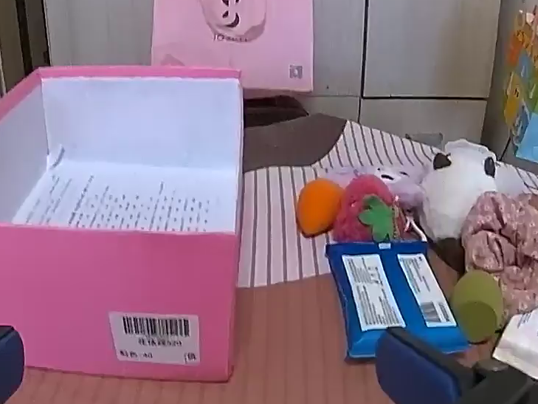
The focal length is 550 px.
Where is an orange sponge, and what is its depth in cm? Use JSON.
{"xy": [317, 204], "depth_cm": 45.3}
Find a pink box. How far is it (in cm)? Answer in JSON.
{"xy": [136, 258], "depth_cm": 27.6}
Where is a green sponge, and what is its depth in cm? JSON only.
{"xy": [477, 298], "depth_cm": 33.1}
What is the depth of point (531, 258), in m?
0.347
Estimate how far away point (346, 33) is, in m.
1.146
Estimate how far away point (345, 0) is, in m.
1.108
